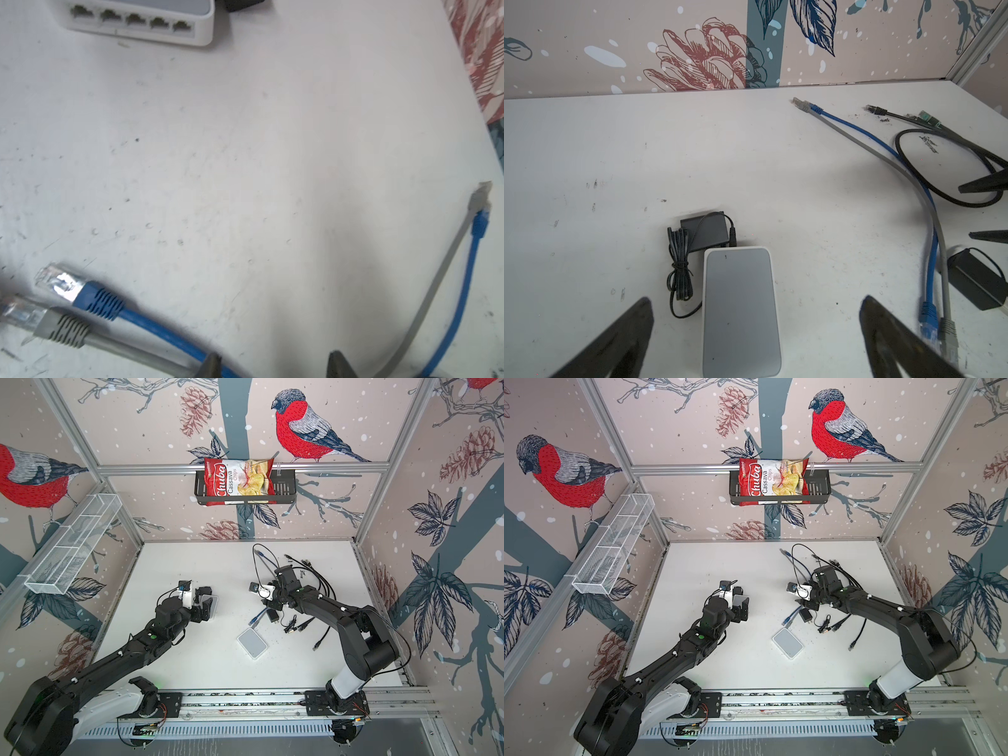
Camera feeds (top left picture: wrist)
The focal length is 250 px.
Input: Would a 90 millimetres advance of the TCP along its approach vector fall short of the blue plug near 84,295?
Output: Nope
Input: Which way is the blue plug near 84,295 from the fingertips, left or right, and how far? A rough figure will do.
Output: 0.10 metres to the left
